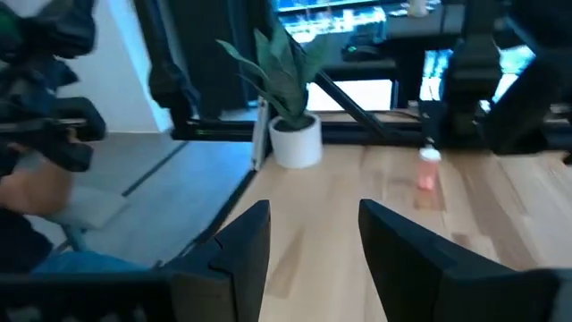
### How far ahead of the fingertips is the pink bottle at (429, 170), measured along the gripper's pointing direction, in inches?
12 in.

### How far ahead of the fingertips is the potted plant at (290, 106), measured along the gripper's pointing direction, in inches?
16 in.

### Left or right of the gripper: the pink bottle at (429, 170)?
Right.

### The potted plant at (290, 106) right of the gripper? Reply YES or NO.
NO.

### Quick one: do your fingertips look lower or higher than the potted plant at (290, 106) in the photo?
Lower.

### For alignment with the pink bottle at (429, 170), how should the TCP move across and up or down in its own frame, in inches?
Right by 8 in, down by 4 in.

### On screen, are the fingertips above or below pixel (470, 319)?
Above.

